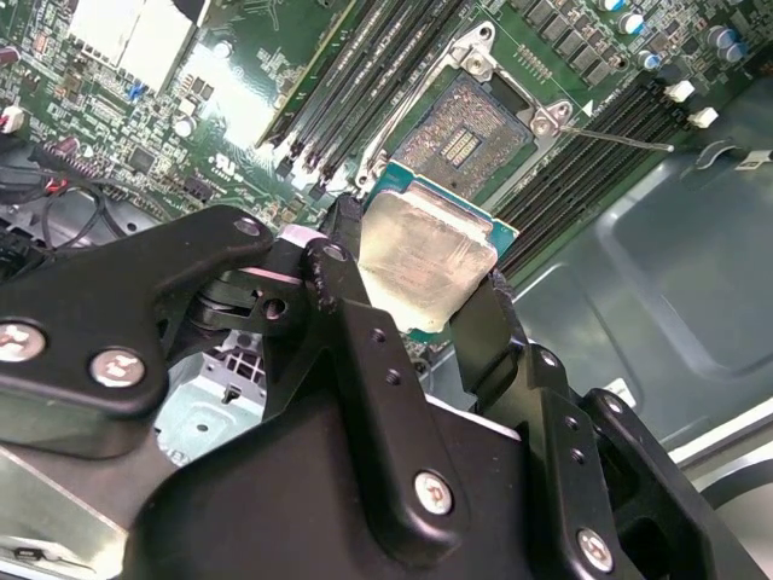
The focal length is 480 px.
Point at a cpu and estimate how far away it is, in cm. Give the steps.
Position in the image: (423, 257)
Edge pixels: (361, 221), (474, 289)
Apparent size = √((474 - 361)² + (289 - 221)²) = 132 px
Actual size ≈ 4.0 cm
Distance = focal length · actual size / apparent size = 480 · 4.0 / 132 = 14.5 cm
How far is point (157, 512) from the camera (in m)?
0.053
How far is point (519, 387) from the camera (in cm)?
11.1
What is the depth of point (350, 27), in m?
0.218
